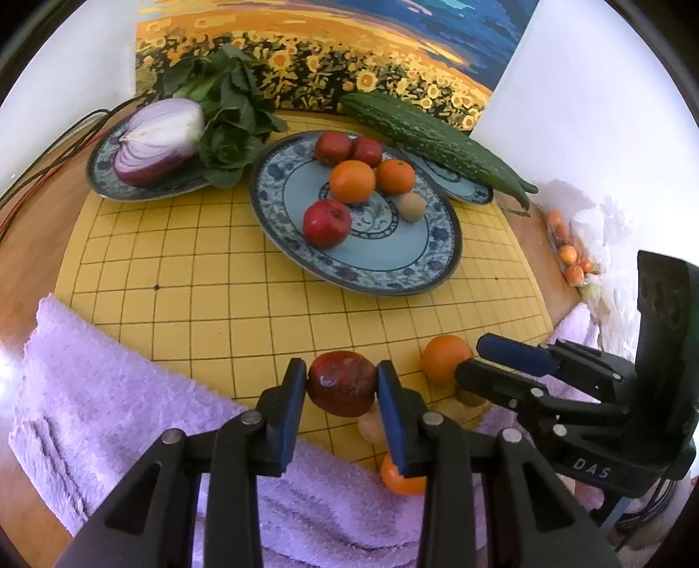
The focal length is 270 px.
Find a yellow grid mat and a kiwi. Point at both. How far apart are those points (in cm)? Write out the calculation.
Yellow grid mat: pixel (197, 280), depth ≈ 14.6 cm
Kiwi: pixel (412, 206), depth ≈ 19.9 cm
Gap across the image ≈ 15.7 cm
Depth gap = 19.9 − 14.6 = 5.3 cm
Distance = √(gap across the image² + depth gap²) = √(15.7² + 5.3²) = 16.6 cm
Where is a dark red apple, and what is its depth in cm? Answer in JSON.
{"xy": [342, 382], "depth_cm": 10.7}
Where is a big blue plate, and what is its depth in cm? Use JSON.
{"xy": [389, 267], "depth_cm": 18.5}
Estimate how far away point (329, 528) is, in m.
0.101
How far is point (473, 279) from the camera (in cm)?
21.8
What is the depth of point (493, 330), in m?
0.201
